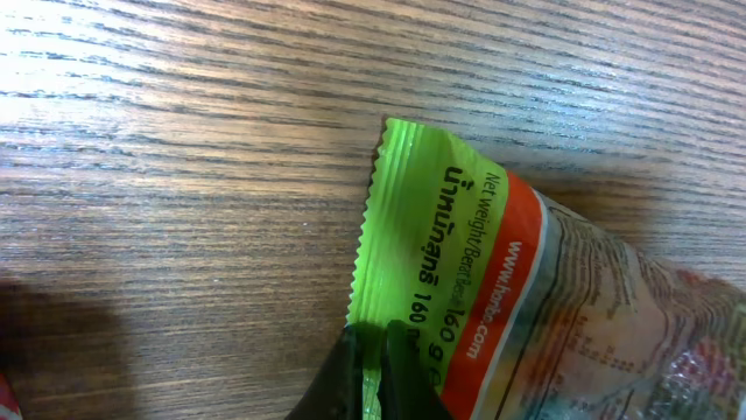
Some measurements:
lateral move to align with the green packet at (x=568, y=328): Right 47mm.
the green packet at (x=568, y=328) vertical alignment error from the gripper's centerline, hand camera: Up 8mm.
